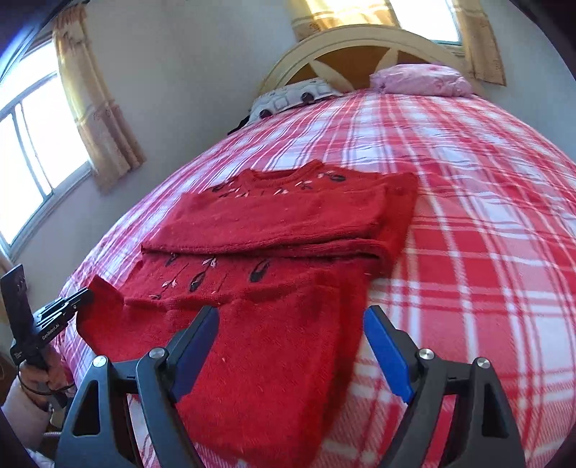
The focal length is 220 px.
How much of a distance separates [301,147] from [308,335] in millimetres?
457

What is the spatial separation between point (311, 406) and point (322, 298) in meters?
0.078

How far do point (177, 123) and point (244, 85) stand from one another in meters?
0.672

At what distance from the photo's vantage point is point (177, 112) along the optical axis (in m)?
1.488

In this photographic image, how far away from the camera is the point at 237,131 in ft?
3.646

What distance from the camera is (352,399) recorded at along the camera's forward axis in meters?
0.104

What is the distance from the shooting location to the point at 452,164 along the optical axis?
265 millimetres

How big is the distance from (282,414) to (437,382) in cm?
9.2

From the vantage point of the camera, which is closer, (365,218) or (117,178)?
(365,218)

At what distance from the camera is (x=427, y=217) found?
200mm

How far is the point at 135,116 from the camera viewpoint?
1.162 m

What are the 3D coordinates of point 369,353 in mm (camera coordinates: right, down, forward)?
(50, 67, 124)

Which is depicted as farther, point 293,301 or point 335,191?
point 335,191

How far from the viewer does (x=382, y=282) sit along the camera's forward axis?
0.161 m

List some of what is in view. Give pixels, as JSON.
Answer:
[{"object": "bed", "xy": [486, 216]}]

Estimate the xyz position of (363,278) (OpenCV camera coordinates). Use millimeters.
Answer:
(55, 23, 160)

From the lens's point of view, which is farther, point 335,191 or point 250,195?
point 250,195

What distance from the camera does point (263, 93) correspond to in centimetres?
154.7
